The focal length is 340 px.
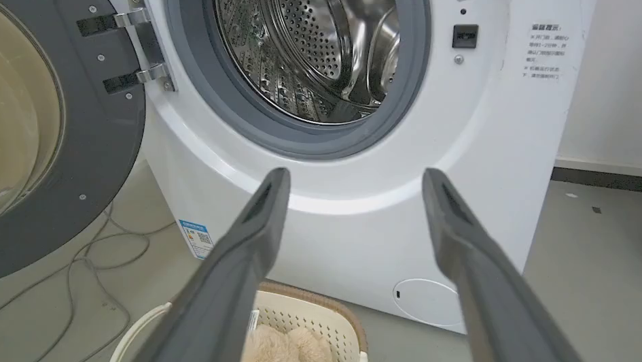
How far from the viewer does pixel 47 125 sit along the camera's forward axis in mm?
408

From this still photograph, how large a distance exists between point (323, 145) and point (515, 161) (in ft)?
0.763

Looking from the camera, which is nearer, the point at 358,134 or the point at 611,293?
the point at 358,134

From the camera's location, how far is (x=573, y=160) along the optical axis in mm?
761

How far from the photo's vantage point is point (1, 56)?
35.6 cm

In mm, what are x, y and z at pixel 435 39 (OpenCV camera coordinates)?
(112, -140, 313)

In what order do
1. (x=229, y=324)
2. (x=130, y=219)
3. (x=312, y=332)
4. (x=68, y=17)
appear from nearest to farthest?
1. (x=229, y=324)
2. (x=68, y=17)
3. (x=312, y=332)
4. (x=130, y=219)

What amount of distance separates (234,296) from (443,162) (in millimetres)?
345

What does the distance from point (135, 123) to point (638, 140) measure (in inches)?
39.03

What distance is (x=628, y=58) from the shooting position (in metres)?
0.600

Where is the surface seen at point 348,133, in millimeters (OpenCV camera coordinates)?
(35, -61, 423)

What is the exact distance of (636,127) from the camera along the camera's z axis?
0.661m

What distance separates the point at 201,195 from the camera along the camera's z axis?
1.967 feet

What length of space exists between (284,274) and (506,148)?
446 mm

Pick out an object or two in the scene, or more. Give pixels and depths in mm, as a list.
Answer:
- steel hinge [143, 46]: 461 mm

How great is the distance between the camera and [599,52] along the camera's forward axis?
618 mm

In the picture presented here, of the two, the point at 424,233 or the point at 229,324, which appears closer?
the point at 229,324

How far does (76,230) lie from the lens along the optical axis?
497 mm
